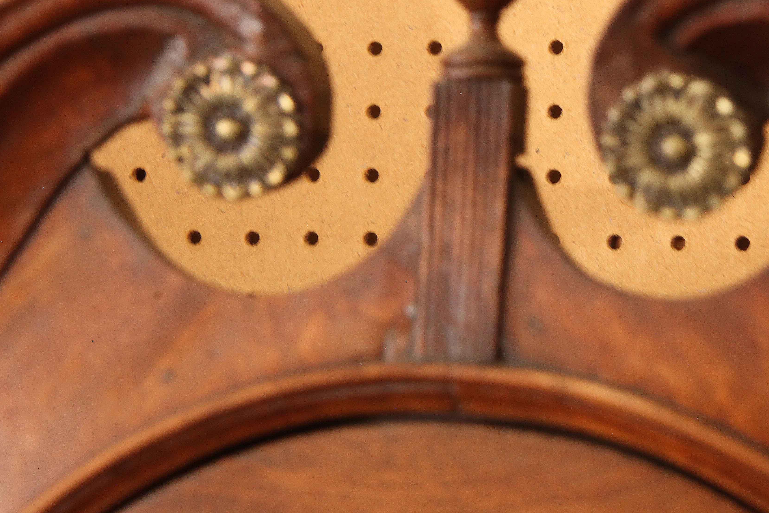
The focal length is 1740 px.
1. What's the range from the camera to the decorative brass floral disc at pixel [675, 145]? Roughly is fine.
around 595 millimetres
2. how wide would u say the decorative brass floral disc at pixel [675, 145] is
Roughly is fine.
around 53 millimetres
